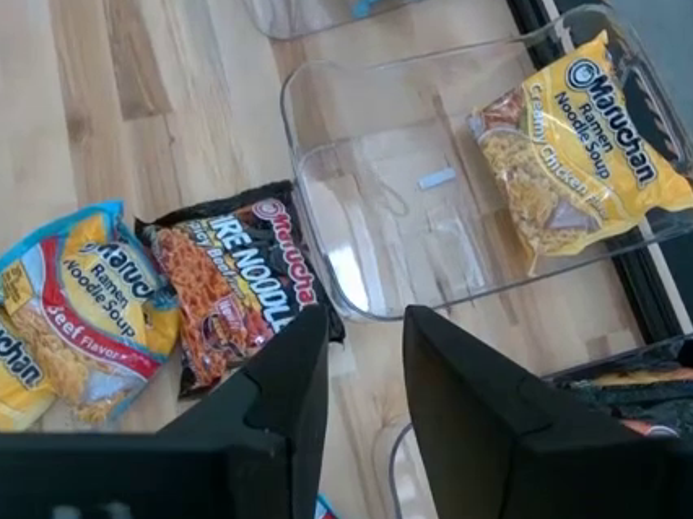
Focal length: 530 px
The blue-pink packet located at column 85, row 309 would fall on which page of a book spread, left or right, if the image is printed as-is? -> Left.
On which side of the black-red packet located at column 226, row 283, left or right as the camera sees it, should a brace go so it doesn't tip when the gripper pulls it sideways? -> Right.
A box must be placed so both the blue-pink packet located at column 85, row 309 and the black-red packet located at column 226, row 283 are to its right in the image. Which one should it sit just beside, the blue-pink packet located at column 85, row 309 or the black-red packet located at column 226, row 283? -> The blue-pink packet.
